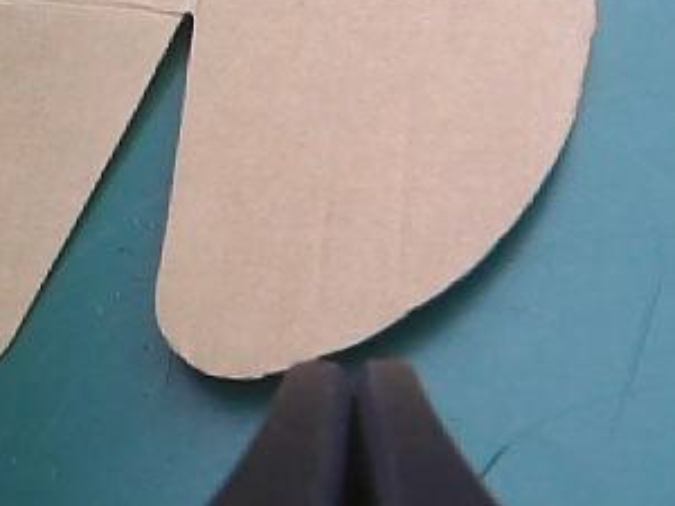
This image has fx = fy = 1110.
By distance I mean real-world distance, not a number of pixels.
Operator: Find the distance between point (475, 423) and point (421, 378). Tell me briefly.
Robot: About 14 millimetres.
Operator: Find the distance between point (374, 284) and the camera. Tell me briefly.
Robot: The camera is 237 millimetres from point (374, 284).
Operator: Estimate the distance from the camera to point (523, 457). Tell me briefly.
Robot: That's 223 millimetres.
Operator: Estimate the camera's range to point (424, 329). Tell me briefly.
Robot: Roughly 233 millimetres.
Operator: From the camera, how far is point (421, 378)? Tell me briefly.
Robot: About 230 millimetres.
Operator: Point (379, 244) is how far from the camera? Tell me briefly.
Robot: Approximately 240 millimetres.
Operator: How far does the camera sit from point (475, 423)? Tell me briefly.
Robot: 226 millimetres.
